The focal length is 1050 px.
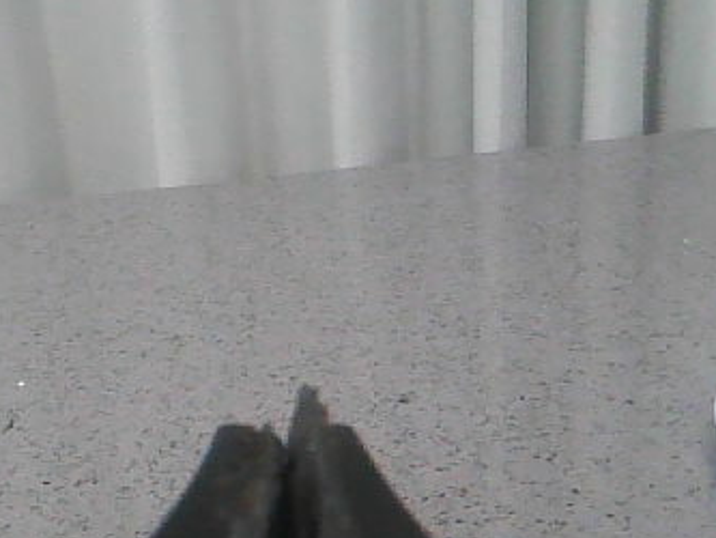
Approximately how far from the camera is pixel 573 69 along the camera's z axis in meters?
0.809

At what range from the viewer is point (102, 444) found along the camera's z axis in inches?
18.09

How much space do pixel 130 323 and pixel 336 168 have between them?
10.64 inches

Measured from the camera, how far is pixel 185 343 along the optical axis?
21.39 inches

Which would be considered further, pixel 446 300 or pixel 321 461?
pixel 446 300

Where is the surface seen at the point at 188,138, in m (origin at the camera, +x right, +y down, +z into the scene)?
(-0.124, -0.095, 0.763)

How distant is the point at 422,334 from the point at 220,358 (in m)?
0.103

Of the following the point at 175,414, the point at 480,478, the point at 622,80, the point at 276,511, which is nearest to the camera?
the point at 276,511

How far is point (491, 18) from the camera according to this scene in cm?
76.7

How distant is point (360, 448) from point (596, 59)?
28.77 inches

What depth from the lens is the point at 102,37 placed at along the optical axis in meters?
0.736

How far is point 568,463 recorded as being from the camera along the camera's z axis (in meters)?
0.430

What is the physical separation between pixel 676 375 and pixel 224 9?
1.379ft

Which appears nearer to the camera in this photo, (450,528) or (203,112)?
(450,528)

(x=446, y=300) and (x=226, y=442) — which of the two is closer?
(x=226, y=442)

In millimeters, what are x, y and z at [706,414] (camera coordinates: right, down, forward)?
(147, 61, 459)

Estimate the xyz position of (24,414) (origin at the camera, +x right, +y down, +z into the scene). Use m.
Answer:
(-0.156, 0.068, 0.486)

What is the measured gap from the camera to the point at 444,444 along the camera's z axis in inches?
17.58

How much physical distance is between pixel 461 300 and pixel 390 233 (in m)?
0.106

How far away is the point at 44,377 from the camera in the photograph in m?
0.517

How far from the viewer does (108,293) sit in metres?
0.607

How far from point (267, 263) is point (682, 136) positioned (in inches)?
14.06

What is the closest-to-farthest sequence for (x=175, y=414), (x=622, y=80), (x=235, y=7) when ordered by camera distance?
(x=175, y=414) → (x=235, y=7) → (x=622, y=80)
